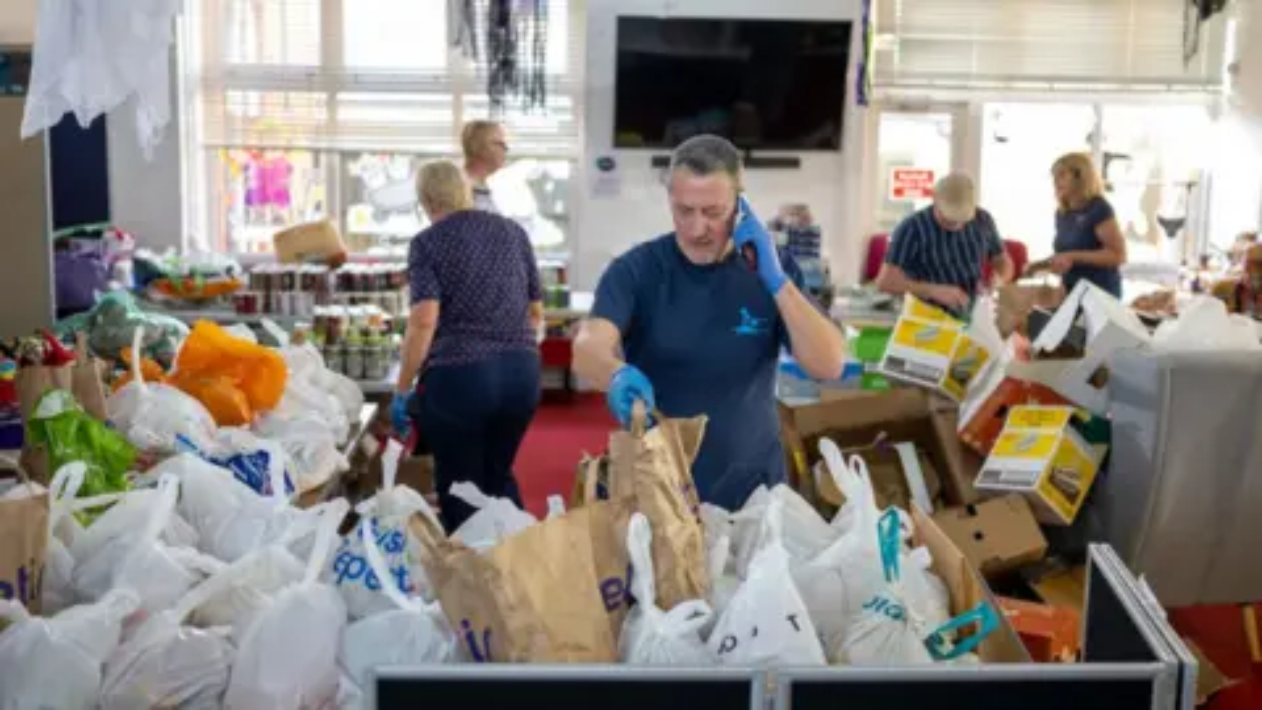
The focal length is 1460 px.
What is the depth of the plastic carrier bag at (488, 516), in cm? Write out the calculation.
Edge pixels: (451, 486), (535, 523)
Real size ≈ 13.1 cm
Apparent size = sqrt((535 - 451)^2 + (523 - 486)^2) = 92 px
Depth = focal length * real size / apparent size = 1460 * 13.1 / 92 = 207.9 cm
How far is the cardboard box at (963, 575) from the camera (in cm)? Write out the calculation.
Edge pixels: (913, 506), (1006, 662)
Real size ≈ 22.8 cm
Apparent size = sqrt((1006 - 913)^2 + (662 - 506)^2) = 182 px
Depth = focal length * real size / apparent size = 1460 * 22.8 / 182 = 182.9 cm
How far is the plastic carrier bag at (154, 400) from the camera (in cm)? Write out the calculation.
Edge pixels: (133, 335), (214, 443)
Real size ≈ 28.9 cm
Apparent size = sqrt((214 - 133)^2 + (443 - 335)^2) = 135 px
Depth = focal length * real size / apparent size = 1460 * 28.9 / 135 = 312.5 cm
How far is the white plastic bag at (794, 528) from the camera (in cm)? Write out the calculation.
Edge pixels: (734, 554), (838, 534)
Real size ≈ 14.6 cm
Apparent size = sqrt((838 - 734)^2 + (554 - 534)^2) = 106 px
Depth = focal length * real size / apparent size = 1460 * 14.6 / 106 = 201.1 cm
